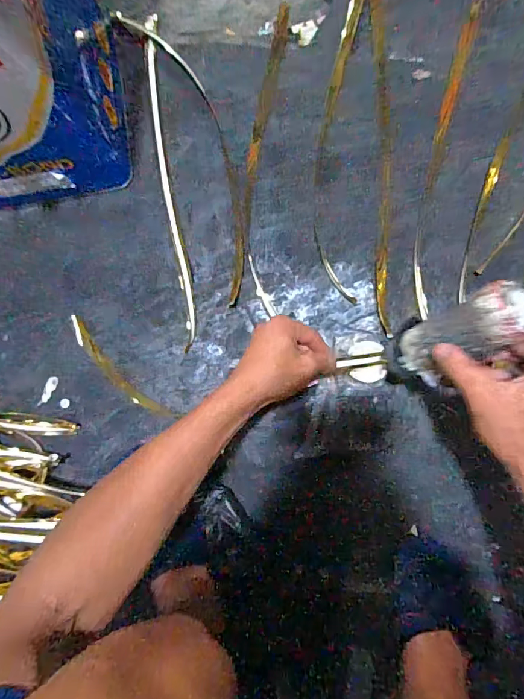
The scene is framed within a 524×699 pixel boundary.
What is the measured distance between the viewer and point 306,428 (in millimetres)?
526

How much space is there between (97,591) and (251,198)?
1.530 feet

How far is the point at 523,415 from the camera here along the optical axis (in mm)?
322

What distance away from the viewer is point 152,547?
33.0cm

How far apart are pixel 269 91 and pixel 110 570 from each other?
593 mm

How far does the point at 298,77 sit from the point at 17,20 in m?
0.341

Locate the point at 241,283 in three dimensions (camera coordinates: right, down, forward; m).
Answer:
(-0.027, -0.086, 0.531)

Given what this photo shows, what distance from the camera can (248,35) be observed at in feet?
1.893

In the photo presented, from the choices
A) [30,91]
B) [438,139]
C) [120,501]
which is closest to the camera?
[120,501]

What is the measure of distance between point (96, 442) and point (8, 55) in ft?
1.495

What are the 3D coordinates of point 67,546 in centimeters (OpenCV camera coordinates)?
(-13.9, 14.0, 29.4)

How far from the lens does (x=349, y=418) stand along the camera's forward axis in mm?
525

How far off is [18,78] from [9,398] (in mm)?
377

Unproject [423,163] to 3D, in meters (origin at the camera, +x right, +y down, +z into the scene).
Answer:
(0.207, -0.239, 0.527)

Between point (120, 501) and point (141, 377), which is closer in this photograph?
point (120, 501)

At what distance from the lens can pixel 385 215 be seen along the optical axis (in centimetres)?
53.0

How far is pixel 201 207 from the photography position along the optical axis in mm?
551

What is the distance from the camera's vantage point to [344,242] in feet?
1.752

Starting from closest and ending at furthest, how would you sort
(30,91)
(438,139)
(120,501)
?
(120,501) < (30,91) < (438,139)

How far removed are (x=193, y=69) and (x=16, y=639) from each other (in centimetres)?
64.0

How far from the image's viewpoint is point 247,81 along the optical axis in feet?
1.854

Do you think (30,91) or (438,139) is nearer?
(30,91)
